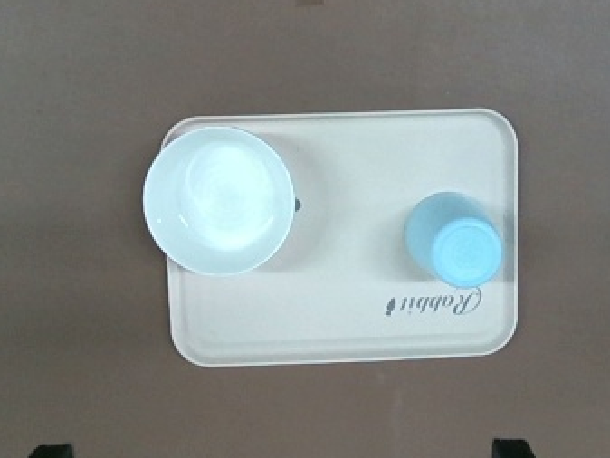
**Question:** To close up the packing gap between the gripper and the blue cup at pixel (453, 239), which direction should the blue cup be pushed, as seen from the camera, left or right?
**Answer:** left

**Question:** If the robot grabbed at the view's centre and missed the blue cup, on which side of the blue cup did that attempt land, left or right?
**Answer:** left

